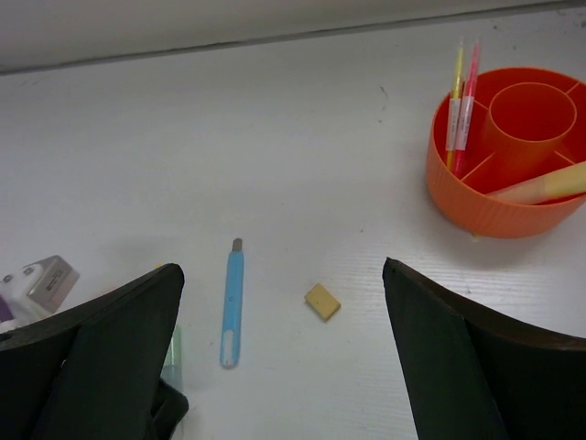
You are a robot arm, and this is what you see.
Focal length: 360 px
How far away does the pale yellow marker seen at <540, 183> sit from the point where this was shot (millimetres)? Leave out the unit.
294

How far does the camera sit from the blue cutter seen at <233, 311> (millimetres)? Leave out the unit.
386

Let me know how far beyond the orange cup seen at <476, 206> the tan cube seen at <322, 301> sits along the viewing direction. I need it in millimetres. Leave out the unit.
55

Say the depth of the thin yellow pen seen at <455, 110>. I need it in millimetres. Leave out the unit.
335

